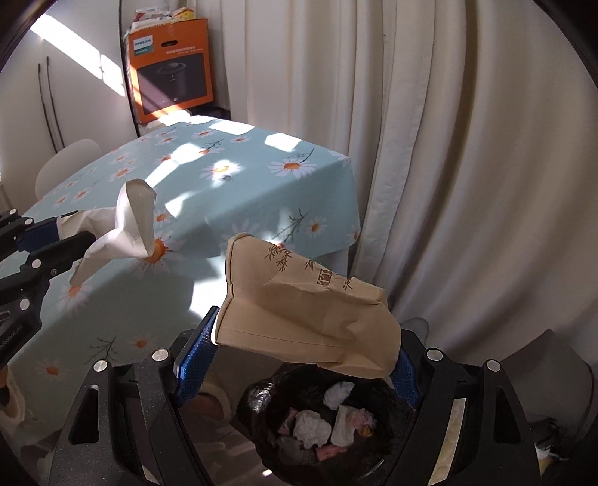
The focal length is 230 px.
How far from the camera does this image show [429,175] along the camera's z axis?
1.567 ft

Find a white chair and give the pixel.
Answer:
(63, 164)

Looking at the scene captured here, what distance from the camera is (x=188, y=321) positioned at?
0.27 m

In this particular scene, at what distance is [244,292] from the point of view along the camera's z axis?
0.10 meters

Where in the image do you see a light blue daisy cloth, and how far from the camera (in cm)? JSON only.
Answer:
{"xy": [179, 180], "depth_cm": 28.6}

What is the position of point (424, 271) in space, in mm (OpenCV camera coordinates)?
(426, 71, 659)

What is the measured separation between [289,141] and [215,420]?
2.849 ft

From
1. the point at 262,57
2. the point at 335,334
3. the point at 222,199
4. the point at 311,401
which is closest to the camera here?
the point at 335,334

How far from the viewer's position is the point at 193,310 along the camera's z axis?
26.1cm

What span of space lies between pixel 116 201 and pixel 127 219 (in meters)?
0.24

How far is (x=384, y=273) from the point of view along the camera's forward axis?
79.2 centimetres

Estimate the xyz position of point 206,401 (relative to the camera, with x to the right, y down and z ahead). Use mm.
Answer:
(-283, 489, 587)

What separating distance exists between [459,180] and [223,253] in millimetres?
536

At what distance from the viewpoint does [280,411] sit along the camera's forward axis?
0.40 m

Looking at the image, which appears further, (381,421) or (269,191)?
(381,421)

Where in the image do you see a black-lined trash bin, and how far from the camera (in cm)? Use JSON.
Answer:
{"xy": [321, 419], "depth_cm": 39.4}

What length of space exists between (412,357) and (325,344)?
0.123 ft

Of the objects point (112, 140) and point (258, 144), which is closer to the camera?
point (258, 144)

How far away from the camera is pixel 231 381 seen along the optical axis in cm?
72.9

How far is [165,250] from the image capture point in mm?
196

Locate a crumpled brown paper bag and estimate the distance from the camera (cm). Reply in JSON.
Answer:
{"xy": [309, 318], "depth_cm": 9.4}
